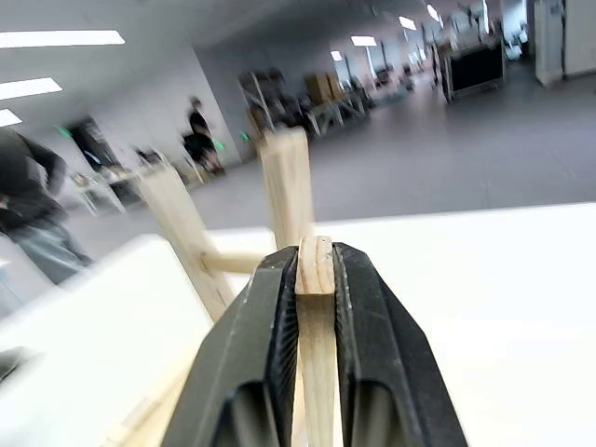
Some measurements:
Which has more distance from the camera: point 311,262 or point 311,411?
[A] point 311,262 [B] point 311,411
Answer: B
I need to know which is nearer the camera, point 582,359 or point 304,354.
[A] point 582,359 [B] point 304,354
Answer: B
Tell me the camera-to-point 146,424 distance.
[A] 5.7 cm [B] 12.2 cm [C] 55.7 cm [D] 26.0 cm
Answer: D
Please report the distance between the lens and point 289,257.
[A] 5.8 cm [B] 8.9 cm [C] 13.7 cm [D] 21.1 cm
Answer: B
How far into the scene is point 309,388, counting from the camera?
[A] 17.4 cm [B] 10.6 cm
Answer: B
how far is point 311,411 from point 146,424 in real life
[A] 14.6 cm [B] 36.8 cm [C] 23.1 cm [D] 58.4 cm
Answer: C
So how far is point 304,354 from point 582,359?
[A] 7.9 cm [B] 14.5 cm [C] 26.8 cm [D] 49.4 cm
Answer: C
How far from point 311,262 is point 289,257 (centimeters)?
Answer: 0.7 cm
